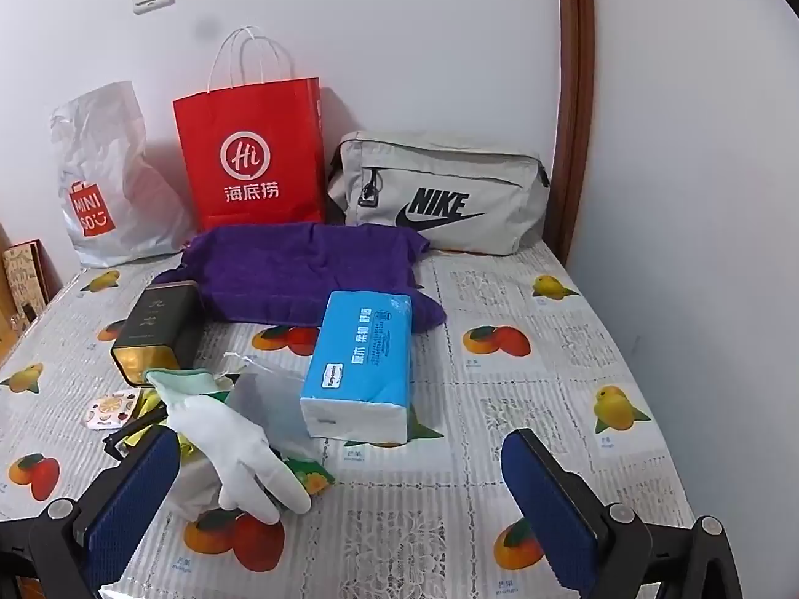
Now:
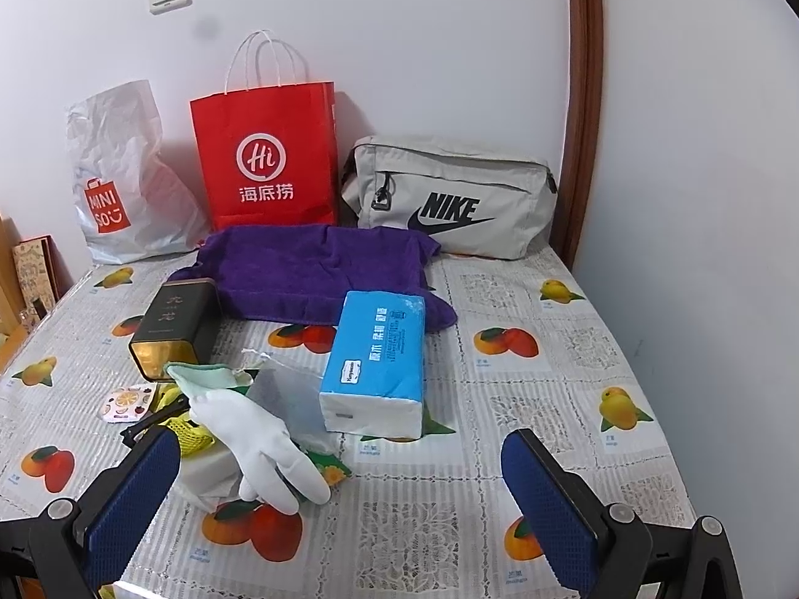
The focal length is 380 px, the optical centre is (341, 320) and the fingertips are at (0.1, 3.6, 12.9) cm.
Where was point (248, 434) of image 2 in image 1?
[227, 443]
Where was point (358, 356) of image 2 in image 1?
[340, 359]
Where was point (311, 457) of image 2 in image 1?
[291, 465]
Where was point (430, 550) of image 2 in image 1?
[416, 561]
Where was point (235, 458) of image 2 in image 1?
[214, 467]
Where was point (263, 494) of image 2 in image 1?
[243, 503]
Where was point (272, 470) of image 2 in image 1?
[251, 479]
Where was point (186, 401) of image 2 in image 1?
[165, 408]
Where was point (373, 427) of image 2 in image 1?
[357, 433]
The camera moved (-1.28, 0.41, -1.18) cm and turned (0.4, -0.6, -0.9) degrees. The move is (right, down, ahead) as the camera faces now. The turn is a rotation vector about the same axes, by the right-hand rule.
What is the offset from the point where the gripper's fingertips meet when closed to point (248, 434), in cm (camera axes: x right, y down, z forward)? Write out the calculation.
Match in image 1: (227, 443)
Lens distortion: too large to triangulate
Depth by eye ≈ 27.0 cm
Right of the camera ≈ -7.0 cm
Down from the camera ≈ 8.6 cm
From the fingertips = (right, down, depth) - fingertips = (-7.0, 8.6, 27.0) - (0.1, 3.6, 12.9) = (-7.1, 5.0, 14.1) cm
Between the fingers? no
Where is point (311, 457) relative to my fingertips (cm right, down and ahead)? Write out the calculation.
Match in image 1: (291, 465)
Lens distortion: too large to triangulate
Depth by eye ≈ 30.0 cm
Right of the camera ≈ -2.5 cm
Down from the camera ≈ 11.4 cm
From the fingertips = (right, down, depth) - fingertips = (-2.5, 11.4, 30.0) - (0.1, 3.6, 12.9) = (-2.6, 7.8, 17.1) cm
Between the fingers? no
